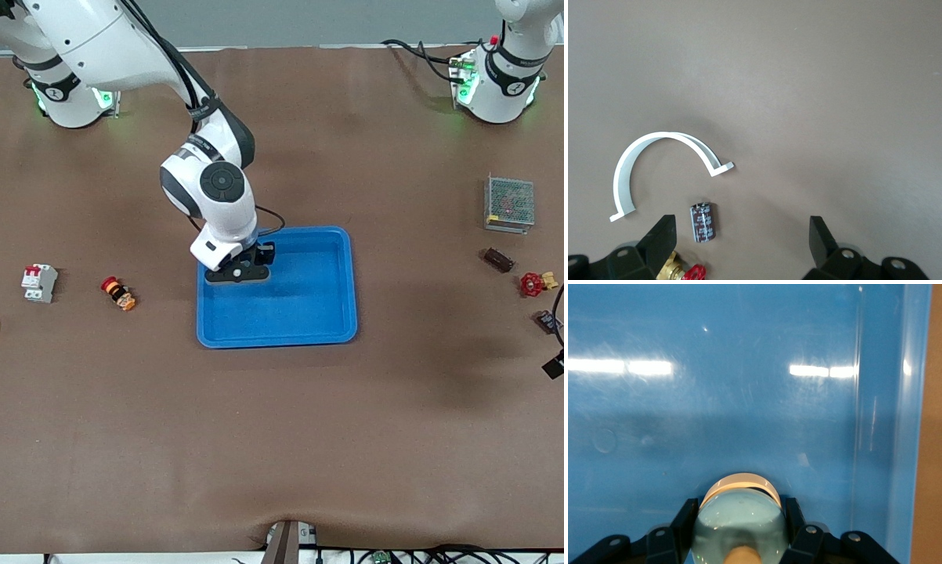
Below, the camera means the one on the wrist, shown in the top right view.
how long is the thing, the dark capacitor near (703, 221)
5.2 cm.

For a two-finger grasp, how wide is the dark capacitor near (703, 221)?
2.8 cm.

